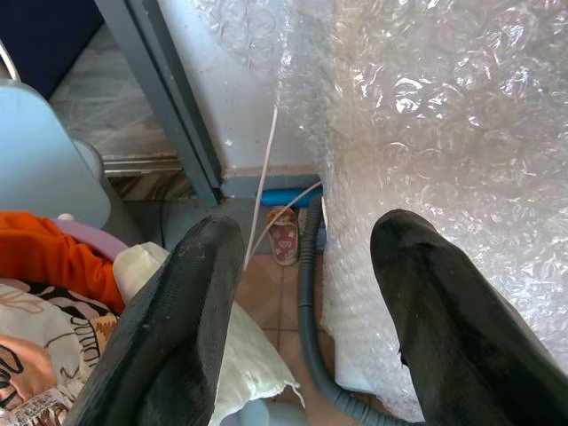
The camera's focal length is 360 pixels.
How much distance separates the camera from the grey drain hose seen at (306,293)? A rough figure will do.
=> 838 mm
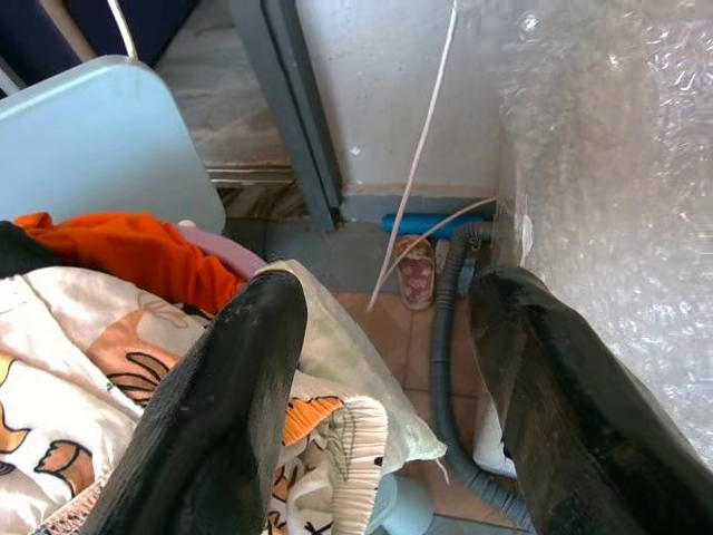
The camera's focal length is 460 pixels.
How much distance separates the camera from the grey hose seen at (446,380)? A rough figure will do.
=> 806 mm
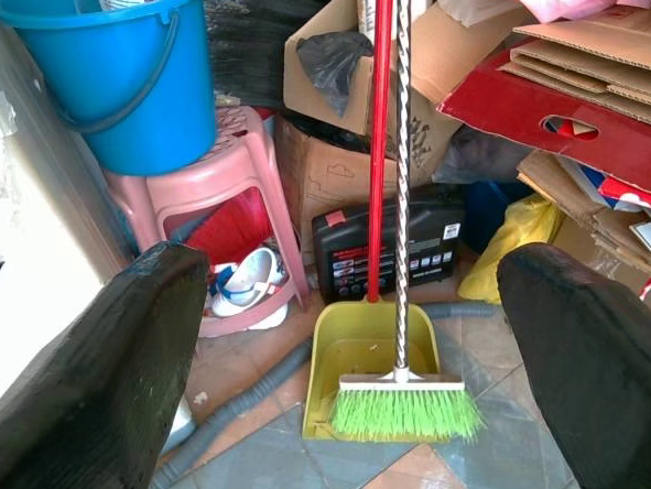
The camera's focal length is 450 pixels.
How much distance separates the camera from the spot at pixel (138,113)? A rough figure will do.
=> 596 mm
